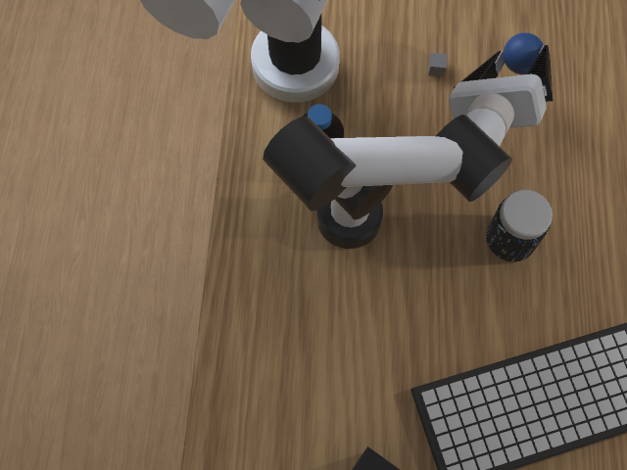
1. Work out which of the cube at 437,65 and the keyboard at 558,398 is closer to the camera.
the keyboard
2. Work out which of the ball at 521,52 and the point at 64,453 is closer to the camera.
the ball at 521,52
3. What's the camera's distance to the jar at 518,225?
around 1001 millimeters
4. Work out how far the point at 602,437 is from the camera's viewpoint.
around 983 millimeters
5. How far does the point at 553,352 lie from the point of view of this shot?
around 1020 millimeters
6. Estimate the distance that separates the point at 454,360 and the jar at 518,225.
around 194 millimeters
7. How far off is the point at 593,193 from whoever took this picture?
around 1122 millimeters
8. Can you estimate how far the cube at 437,65 is from the keyboard at 558,398?
around 504 millimeters
